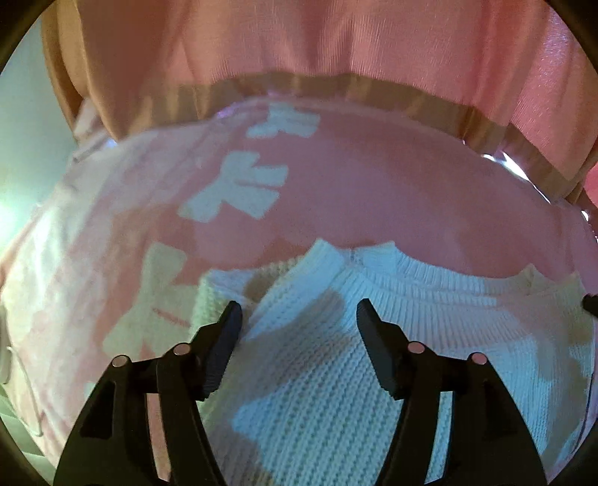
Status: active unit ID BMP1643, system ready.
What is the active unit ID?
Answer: BMP1643
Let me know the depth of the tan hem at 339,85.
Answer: Depth: 280 mm.
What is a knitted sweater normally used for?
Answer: Keeping the body warm
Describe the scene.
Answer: A pale, ribbed knitted item lies on pink fabric printed with light bow shapes. More pink fabric with a tan border hangs or lies across the top of the view. Two black gripper fingers reach in from the bottom edge over the knitted item.
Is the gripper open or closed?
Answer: Open
